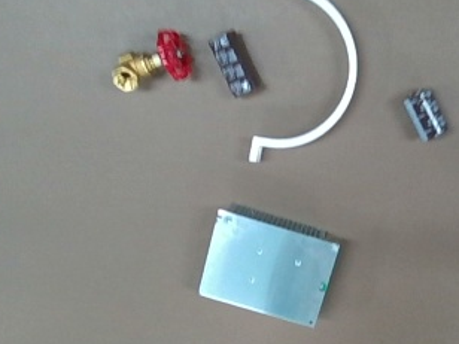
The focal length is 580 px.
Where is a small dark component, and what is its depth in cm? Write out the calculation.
Position in the image: (230, 52)
Edge pixels: (222, 33), (249, 94)
Apparent size = √((249 − 222)² + (94 − 33)²) = 67 px
Physical size ≈ 6.5 cm
Distance = focal length × physical size / apparent size = 580 × 6.5 / 67 = 56.3 cm
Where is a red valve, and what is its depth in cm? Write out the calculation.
Position in the image: (173, 52)
Edge pixels: (165, 30), (184, 77)
Apparent size = √((184 − 165)² + (77 − 30)²) = 51 px
Physical size ≈ 4.8 cm
Distance = focal length × physical size / apparent size = 580 × 4.8 / 51 = 54.6 cm
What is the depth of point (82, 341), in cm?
67.7
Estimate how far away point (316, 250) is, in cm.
60.0
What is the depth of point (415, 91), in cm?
59.2
